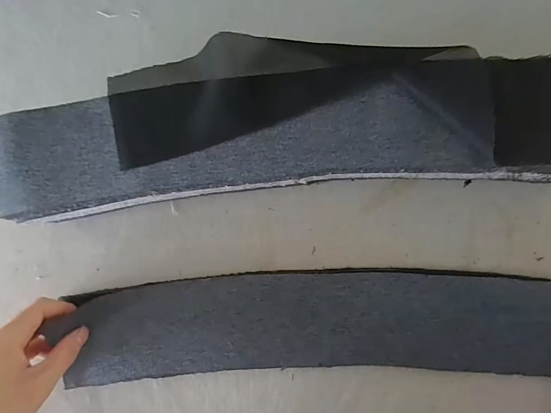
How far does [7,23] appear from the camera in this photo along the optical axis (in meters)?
0.36

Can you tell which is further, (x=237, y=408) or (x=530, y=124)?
(x=237, y=408)

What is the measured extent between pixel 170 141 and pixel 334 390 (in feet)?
0.90

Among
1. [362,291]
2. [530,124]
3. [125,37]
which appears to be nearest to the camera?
[530,124]

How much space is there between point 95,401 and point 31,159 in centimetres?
23.9

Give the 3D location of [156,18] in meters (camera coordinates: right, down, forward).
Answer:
(-0.128, -0.202, 0.354)

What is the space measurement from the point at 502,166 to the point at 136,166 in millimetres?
295

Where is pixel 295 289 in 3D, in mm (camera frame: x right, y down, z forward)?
(19, 80, 323)

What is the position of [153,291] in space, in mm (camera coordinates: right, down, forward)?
(-120, 84, 325)

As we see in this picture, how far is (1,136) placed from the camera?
10.82 inches

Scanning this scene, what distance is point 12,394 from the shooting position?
252mm

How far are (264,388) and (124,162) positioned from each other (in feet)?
0.81

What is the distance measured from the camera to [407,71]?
0.27 m

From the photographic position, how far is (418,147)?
0.27 meters

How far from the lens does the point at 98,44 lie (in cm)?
35.3

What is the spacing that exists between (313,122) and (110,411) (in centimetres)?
33.6

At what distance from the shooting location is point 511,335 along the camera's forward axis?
0.32 m

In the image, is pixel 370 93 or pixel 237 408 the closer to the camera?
pixel 370 93

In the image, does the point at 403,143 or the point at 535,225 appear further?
the point at 535,225

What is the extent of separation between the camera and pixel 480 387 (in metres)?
0.32

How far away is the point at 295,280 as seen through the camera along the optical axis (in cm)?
32.4

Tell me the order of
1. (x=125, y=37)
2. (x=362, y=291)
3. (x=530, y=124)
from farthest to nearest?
1. (x=125, y=37)
2. (x=362, y=291)
3. (x=530, y=124)

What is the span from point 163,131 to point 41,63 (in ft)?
0.66
